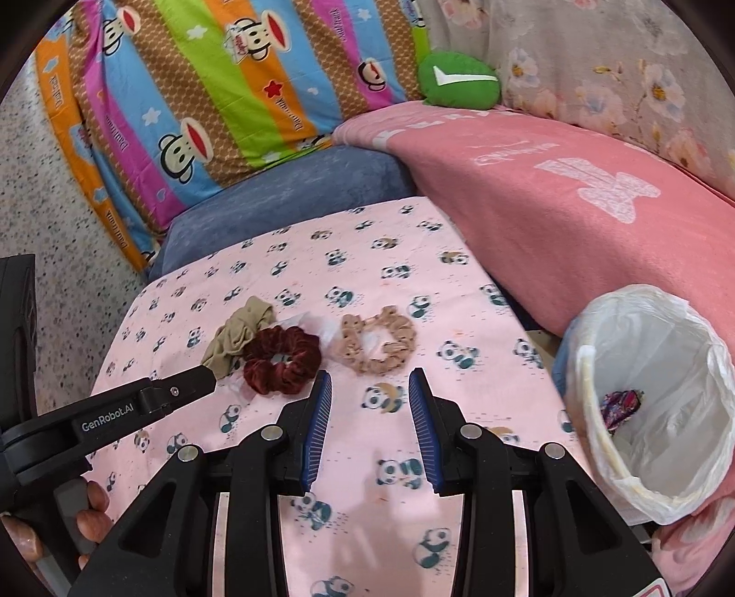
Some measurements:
Q1. Order the tan scrunchie at (377, 345) and the spot at (389, 529) by distance to the camera: which is closest? If something is missing from the image, reply NOT_FOUND.
A1. The spot at (389, 529)

